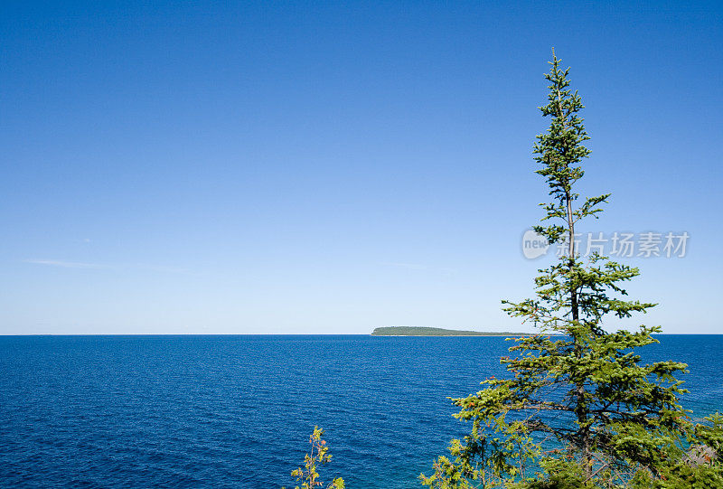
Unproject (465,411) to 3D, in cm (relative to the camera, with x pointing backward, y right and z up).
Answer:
(-1232, 351, -562)

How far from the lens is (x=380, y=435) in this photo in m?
46.6

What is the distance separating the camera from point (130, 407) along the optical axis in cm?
6234

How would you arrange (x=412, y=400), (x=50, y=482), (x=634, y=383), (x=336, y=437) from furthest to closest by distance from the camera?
(x=412, y=400) → (x=336, y=437) → (x=50, y=482) → (x=634, y=383)

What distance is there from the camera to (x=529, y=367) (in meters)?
13.0

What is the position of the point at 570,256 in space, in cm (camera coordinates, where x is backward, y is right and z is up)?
(-1395, 796, -45)

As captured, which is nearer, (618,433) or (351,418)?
(618,433)

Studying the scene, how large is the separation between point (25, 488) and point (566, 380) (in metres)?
44.6

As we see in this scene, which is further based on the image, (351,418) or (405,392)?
(405,392)

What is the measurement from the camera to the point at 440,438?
4525cm

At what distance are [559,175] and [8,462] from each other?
55.9 m

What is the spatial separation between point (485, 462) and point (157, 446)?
44.3 m

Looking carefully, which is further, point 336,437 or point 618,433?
point 336,437

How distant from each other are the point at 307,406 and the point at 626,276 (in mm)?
60058

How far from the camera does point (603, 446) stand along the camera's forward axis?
42.1 feet

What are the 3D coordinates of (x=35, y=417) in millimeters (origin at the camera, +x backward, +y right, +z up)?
(-54438, -48371, -25628)

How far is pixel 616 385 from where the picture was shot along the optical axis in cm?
1168

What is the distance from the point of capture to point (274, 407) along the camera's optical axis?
205 feet

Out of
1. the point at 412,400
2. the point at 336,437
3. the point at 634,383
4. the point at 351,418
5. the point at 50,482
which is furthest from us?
the point at 412,400

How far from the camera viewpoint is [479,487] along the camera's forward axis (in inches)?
1245

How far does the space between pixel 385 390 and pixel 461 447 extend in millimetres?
66741

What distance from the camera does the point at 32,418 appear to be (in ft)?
177

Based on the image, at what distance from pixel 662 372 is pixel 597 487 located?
4.08m
